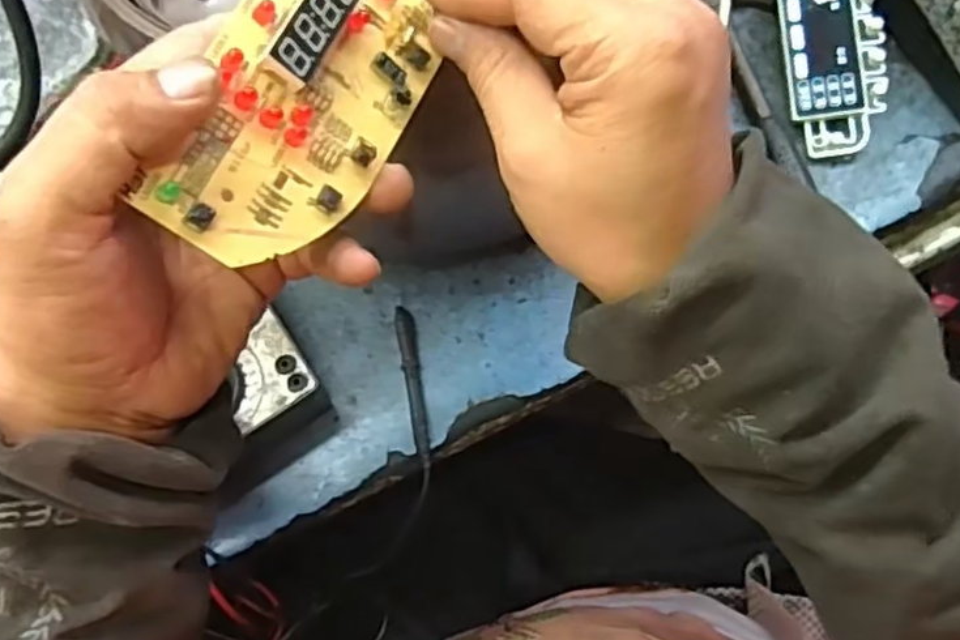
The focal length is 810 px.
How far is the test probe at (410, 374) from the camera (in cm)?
46.8
